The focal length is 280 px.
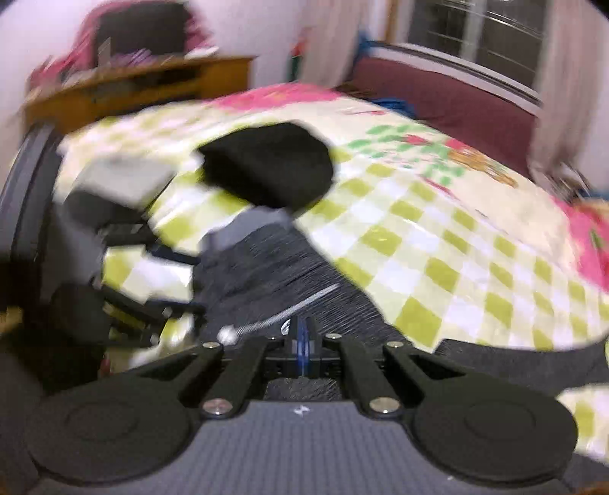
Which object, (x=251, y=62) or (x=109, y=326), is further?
(x=251, y=62)

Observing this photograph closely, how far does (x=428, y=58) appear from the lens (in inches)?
62.95

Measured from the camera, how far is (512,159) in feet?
4.655

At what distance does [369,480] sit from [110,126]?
0.940m

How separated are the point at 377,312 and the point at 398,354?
179mm

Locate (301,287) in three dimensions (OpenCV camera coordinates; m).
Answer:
(0.001, 0.029, 0.281)

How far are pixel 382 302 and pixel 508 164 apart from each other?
1.758 m

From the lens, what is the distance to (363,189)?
0.514 m

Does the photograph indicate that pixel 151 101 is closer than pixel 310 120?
No

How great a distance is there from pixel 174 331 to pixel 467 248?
1.519ft

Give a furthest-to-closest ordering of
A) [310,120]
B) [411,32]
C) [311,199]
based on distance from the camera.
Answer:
[411,32] → [310,120] → [311,199]

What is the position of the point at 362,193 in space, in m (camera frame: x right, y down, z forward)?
(0.113, -0.119, 0.504)

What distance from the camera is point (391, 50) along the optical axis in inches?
67.84

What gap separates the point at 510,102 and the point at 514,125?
191mm

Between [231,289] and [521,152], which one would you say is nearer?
[231,289]

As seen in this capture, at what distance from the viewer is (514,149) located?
1387 millimetres

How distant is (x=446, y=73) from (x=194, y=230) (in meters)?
2.150

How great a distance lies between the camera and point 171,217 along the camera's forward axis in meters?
0.379

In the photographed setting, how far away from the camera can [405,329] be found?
0.297 m

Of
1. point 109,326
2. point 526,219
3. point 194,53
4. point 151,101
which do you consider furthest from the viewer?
point 194,53

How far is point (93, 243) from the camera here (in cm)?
17.0

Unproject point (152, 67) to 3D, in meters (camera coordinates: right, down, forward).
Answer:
(-0.697, -0.892, 0.972)

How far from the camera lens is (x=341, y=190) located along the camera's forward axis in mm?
504
